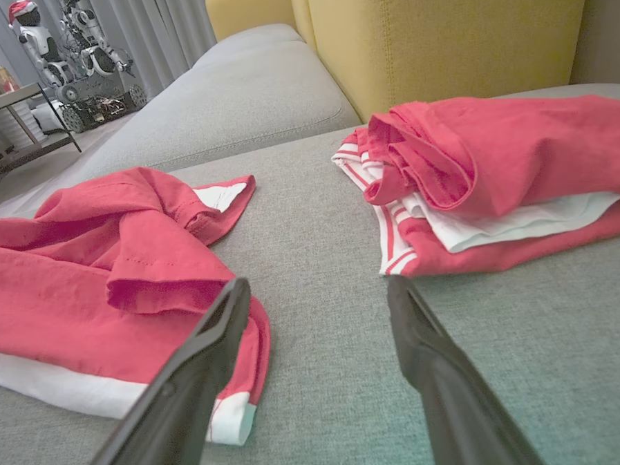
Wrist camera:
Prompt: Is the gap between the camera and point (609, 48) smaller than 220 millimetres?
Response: No.

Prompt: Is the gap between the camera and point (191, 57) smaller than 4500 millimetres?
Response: Yes.

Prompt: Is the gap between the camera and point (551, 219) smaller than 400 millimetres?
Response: Yes.

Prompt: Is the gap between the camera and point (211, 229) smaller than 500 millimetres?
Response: Yes.

